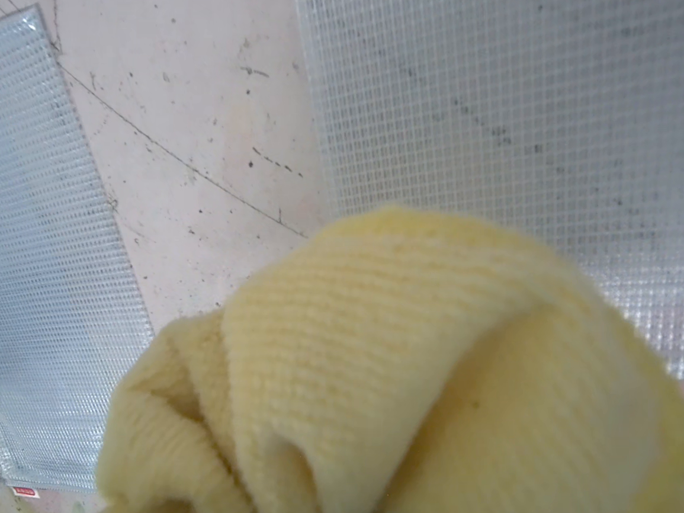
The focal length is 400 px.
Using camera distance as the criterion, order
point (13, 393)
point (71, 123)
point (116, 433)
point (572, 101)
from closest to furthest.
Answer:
point (116, 433)
point (572, 101)
point (71, 123)
point (13, 393)

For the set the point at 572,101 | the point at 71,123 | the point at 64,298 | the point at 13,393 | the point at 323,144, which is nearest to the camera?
the point at 572,101

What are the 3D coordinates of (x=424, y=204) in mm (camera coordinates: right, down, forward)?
(27, -16, 139)

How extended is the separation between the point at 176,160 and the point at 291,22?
0.216ft

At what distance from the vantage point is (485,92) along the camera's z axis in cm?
12.5

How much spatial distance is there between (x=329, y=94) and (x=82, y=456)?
25.3cm

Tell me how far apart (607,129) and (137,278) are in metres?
0.185

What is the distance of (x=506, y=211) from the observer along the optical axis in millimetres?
133

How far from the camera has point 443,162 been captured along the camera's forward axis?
13.3 cm

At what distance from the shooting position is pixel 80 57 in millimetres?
155

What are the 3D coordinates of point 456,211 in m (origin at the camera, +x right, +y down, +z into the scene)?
(0.037, -0.013, 0.137)

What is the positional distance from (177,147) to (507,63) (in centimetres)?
11.8

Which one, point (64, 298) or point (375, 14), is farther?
point (64, 298)

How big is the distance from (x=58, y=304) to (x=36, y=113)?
91mm

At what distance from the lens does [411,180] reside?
137 millimetres

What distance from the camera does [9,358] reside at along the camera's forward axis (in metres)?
0.223

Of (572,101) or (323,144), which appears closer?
(572,101)

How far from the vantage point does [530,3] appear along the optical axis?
116 millimetres

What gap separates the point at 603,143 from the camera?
0.399ft

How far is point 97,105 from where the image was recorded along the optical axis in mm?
158

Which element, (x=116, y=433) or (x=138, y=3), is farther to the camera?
(x=138, y=3)

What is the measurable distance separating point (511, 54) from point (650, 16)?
31mm

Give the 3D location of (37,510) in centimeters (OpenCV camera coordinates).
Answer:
(-23.7, 18.4, 27.7)
